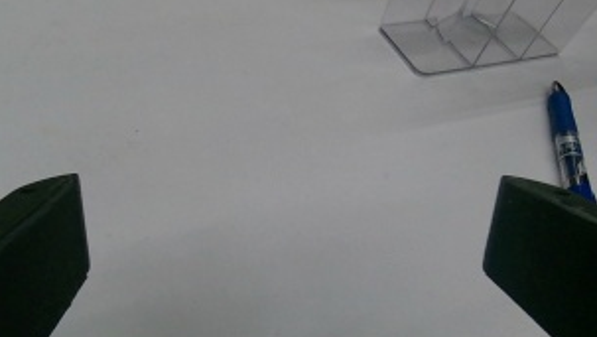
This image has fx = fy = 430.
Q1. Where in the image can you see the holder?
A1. (491, 10)

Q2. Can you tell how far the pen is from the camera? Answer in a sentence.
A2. From the lens, the pen is about 257 mm away.

